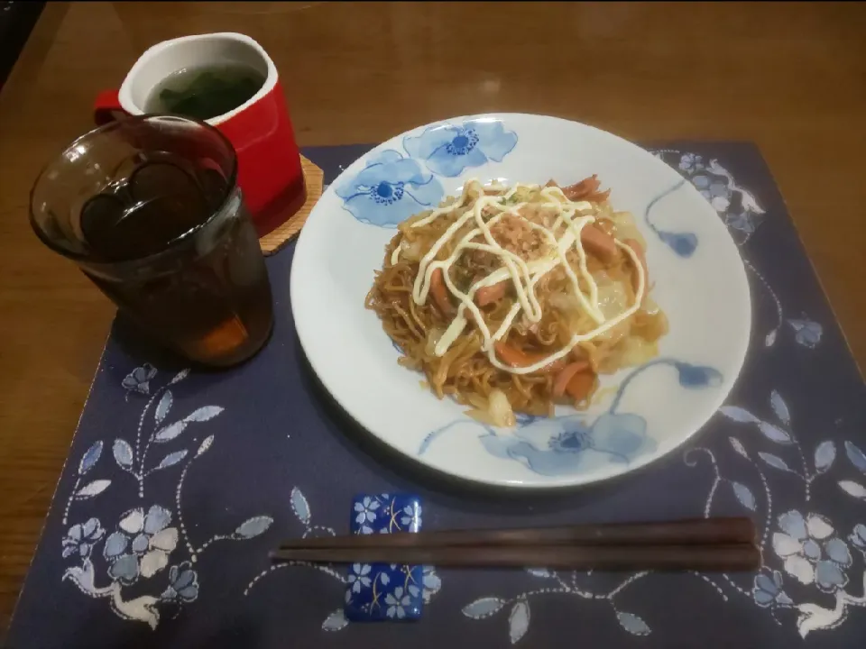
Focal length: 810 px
- How long is the brown glass tumbler located at <162, 233> in reality?
- 13.0 centimeters
- Quick one: the red mug located at <238, 124> or the wooden chopstick located at <545, 558>, which is bigger?
- the wooden chopstick
- Would the brown glass tumbler located at <162, 233> go between two walls 6 centimeters apart? Reply YES or NO.
- NO
- Before I do anything, I need to know how wide the yakisoba noodles located at <518, 297> is.
- 14.3 centimeters
- Ignore everything else; how wide is the blue ceramic chopstick rest located at <384, 577>?
- 3.2 centimeters
- To grasp the wooden chopstick located at <545, 558>, what opening width is needed?
- 0.8 centimeters
